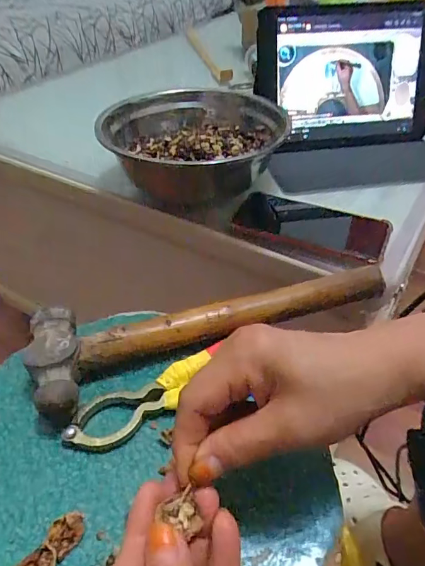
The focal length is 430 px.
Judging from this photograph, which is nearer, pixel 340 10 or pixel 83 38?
pixel 340 10

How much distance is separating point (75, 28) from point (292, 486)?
6.796 feet

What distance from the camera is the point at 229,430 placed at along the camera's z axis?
222mm

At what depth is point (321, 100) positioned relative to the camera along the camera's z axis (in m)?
0.584

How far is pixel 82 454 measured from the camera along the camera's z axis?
29.1cm

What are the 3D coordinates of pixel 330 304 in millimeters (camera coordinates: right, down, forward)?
(103, 19, 376)

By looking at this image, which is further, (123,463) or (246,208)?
(246,208)

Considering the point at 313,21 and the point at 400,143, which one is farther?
the point at 400,143

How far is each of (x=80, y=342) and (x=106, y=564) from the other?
0.145 meters

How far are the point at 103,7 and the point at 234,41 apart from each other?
1302 mm

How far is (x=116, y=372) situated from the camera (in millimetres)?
339

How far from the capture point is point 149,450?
294 mm

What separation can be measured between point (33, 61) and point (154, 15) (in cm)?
67.3

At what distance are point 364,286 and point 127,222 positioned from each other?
1.025 feet

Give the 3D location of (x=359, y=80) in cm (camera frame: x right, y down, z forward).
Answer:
(19.8, -27.3, 58.2)

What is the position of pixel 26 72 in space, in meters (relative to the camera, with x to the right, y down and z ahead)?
(-0.687, -0.778, 1.596)

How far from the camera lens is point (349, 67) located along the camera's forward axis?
22.52 inches

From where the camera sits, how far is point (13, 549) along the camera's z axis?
0.248 meters

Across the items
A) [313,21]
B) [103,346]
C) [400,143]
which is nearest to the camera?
[103,346]

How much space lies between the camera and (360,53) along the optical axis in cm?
56.9

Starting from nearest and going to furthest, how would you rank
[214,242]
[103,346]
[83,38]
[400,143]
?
[103,346] < [214,242] < [400,143] < [83,38]

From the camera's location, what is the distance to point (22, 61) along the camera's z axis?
1.577 m

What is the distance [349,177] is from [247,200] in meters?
0.213
